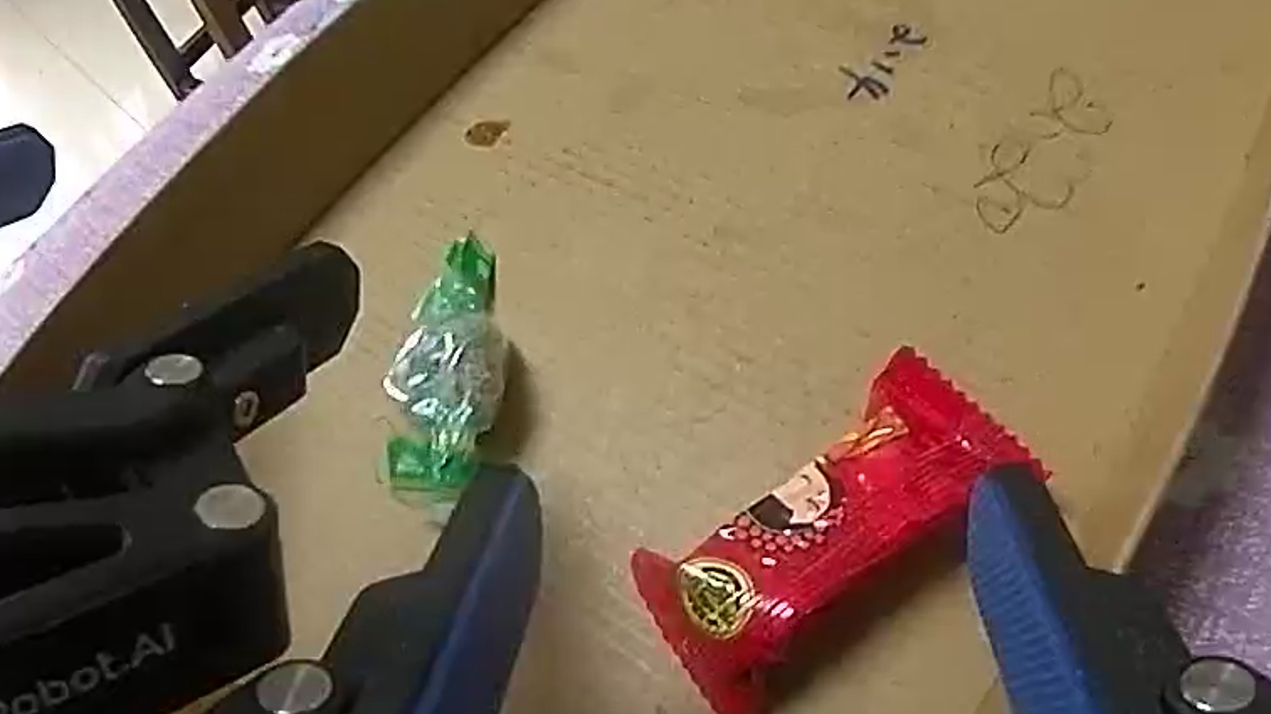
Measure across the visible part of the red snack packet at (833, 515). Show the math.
Real span ≈ 6.5 cm
Endpoints: (677, 655), (967, 396)
Span in the image = √((967 − 677)² + (655 − 396)²) = 389 px
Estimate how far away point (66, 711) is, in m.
0.071
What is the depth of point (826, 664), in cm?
16.1
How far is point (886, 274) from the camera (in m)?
0.209
